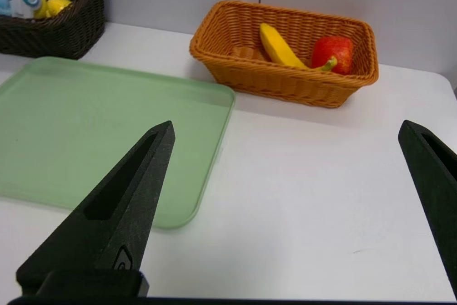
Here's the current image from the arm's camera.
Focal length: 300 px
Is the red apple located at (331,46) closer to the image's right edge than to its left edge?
yes
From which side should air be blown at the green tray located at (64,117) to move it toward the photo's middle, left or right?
left
